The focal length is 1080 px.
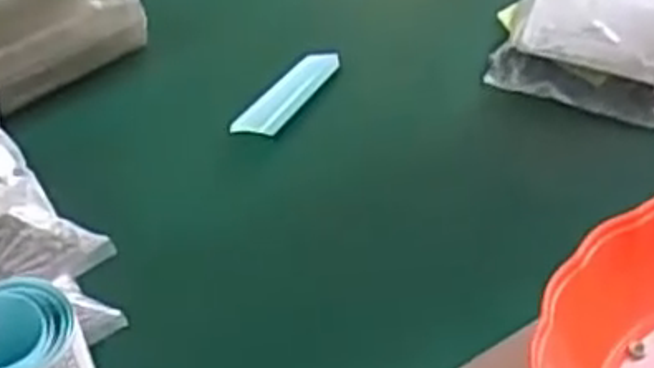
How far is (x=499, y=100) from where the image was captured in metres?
0.785

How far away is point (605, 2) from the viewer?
0.807 metres

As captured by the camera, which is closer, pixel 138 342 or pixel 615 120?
pixel 138 342

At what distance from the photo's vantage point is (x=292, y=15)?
839 millimetres

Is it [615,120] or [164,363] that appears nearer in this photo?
[164,363]

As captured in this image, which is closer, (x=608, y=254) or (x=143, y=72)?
(x=608, y=254)

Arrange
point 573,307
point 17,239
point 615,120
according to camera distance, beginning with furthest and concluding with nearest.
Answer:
1. point 615,120
2. point 17,239
3. point 573,307

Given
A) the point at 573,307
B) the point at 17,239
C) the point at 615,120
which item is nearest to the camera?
the point at 573,307

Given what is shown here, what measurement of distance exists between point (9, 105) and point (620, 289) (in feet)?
1.548

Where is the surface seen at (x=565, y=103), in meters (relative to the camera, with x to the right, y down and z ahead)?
(0.169, -0.057, 0.776)

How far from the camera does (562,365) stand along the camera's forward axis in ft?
1.497

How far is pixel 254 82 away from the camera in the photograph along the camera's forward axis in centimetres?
78.7

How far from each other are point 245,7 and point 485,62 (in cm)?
19.2

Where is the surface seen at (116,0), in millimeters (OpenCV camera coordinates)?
(-157, -137, 805)

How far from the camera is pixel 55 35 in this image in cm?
77.3

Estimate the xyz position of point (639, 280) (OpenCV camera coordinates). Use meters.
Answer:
(0.140, 0.044, 0.489)

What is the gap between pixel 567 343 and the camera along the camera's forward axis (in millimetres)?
465

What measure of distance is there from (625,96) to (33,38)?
0.420m

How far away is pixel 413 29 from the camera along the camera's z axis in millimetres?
827

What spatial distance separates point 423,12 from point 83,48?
0.259 m

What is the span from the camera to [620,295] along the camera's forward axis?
0.484 metres

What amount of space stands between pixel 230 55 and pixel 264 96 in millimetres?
58

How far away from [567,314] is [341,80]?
1.193 feet
